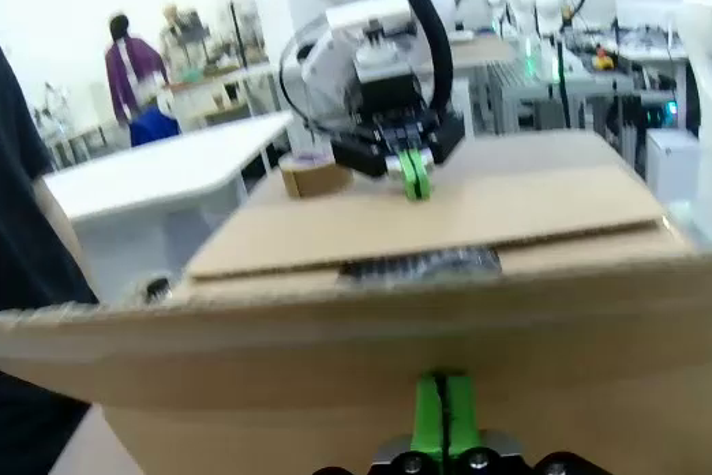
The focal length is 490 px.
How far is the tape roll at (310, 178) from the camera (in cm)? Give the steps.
Physical size ≈ 10.7 cm
Edges: (283, 176), (351, 176)
Apparent size = 351 - 283 = 68 px
Depth = focal length · physical size / apparent size = 490 · 10.7 / 68 = 77.1 cm
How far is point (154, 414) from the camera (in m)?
0.222
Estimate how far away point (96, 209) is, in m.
1.030
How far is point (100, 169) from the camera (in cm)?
142.5
